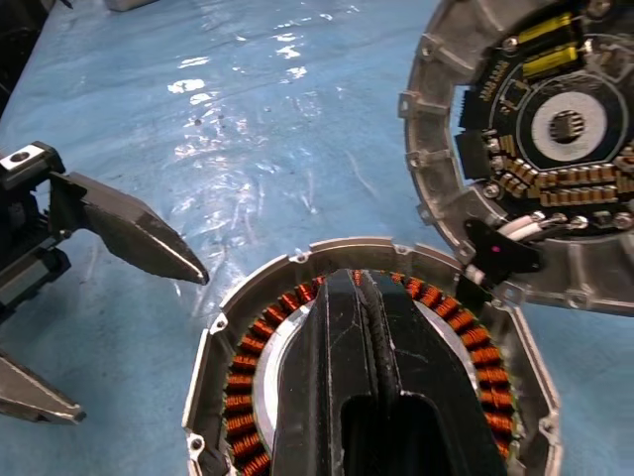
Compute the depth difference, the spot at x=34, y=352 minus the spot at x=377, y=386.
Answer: 105 millimeters
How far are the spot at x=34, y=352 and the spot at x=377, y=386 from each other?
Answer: 167 millimeters
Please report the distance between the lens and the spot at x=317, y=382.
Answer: 61 millimeters
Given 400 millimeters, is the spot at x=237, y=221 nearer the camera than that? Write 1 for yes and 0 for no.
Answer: 1
